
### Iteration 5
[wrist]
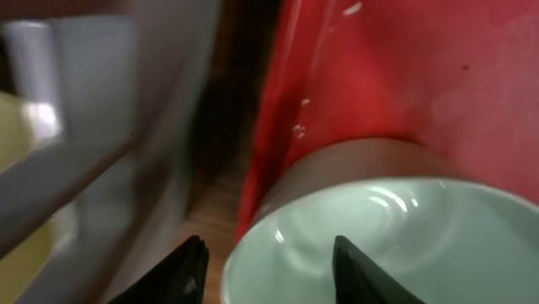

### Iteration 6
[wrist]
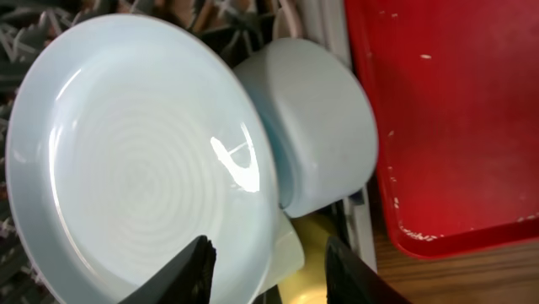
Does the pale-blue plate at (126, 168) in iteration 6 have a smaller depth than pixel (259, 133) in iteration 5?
No.
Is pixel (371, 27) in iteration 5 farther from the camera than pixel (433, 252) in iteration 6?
No.
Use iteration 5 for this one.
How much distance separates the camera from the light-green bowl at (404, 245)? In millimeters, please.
145 mm.
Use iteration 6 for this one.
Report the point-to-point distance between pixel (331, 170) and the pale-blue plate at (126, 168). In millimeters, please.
131 mm.
